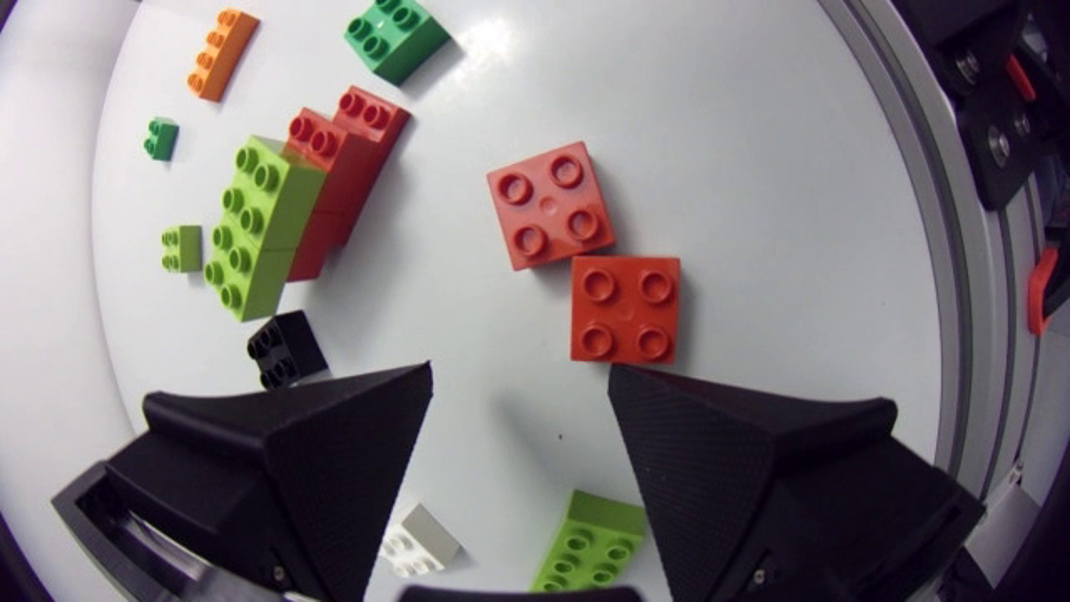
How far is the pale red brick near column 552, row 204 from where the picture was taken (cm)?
10.8 cm.

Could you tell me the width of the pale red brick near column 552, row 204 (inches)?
1.2 in.

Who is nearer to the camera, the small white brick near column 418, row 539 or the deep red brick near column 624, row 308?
The deep red brick.

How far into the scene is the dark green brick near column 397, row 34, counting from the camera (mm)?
118 mm.

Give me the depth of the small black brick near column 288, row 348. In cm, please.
14.4 cm.

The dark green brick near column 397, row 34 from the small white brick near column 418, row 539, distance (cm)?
21.1 cm.

